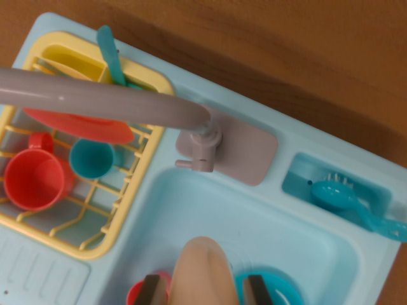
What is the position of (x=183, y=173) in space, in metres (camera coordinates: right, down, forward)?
(-0.023, 0.016, 0.398)

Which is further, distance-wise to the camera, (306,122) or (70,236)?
(306,122)

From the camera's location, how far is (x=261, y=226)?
412mm

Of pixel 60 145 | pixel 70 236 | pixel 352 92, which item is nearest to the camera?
pixel 70 236

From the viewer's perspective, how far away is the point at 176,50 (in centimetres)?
46.3

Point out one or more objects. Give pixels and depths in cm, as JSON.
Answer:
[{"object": "pale blue toy sink", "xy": [299, 254], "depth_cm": 40.7}, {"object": "grey faucet", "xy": [127, 105], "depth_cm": 19.0}, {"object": "detergent", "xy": [201, 270], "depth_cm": 14.8}, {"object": "teal dish", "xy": [279, 289], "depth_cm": 38.9}]

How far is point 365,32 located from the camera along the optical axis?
45.1 centimetres

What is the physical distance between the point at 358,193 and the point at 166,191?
0.631 ft

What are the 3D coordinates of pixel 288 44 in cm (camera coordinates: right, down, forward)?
(9.7, -13.1, 45.5)

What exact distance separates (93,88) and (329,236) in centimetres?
28.7

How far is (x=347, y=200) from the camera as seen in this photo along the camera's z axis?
358 millimetres

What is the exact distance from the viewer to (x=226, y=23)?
0.460 metres

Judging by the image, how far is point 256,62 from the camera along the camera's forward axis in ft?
1.502

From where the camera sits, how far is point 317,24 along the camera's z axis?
45.3 centimetres

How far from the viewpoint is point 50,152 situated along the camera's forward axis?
399 millimetres

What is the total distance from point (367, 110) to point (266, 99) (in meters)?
0.116

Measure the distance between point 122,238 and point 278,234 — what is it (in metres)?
0.161

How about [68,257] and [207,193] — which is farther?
[207,193]
